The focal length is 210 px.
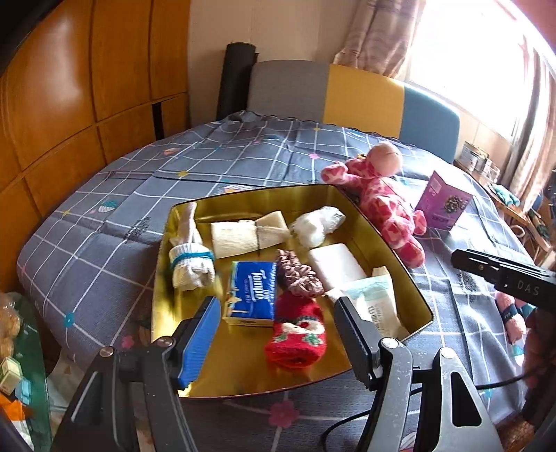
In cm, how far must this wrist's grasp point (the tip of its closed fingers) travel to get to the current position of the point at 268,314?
8.8

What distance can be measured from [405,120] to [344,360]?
107.0 cm

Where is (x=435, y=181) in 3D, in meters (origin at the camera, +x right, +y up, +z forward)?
(0.340, 0.130, 0.348)

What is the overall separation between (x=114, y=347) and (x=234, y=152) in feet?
1.862

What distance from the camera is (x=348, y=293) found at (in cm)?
19.8

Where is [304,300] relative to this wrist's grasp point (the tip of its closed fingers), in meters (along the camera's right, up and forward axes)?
(0.031, -0.027, 0.091)

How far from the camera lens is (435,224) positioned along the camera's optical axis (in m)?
0.391

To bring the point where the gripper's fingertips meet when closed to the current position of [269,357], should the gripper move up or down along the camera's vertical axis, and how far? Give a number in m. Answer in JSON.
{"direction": "down", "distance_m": 0.071}

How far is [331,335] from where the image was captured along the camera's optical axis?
219 millimetres

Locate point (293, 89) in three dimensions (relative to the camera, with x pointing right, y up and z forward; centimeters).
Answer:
(8.4, 72.8, 82.1)

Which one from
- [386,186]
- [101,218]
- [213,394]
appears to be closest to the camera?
[213,394]

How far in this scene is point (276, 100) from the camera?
2.844 ft

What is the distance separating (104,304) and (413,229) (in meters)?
0.437

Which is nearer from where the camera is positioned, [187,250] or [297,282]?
[297,282]

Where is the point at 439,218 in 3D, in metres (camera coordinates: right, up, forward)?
(0.368, 0.054, 0.376)

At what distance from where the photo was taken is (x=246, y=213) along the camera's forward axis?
35.7 centimetres

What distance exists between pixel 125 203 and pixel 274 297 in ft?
1.326

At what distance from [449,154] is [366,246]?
1.036 meters

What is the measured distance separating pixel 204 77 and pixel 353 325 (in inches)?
60.06

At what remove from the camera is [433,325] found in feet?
0.731

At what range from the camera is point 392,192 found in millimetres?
300

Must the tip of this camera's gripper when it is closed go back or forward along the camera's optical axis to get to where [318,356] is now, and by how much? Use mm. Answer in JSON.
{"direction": "forward", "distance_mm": 30}

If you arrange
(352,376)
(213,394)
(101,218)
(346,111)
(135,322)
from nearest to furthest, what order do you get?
(213,394) → (352,376) → (135,322) → (101,218) → (346,111)

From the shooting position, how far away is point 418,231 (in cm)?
35.6

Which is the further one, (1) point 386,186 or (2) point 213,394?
(1) point 386,186

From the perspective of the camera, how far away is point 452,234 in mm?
391
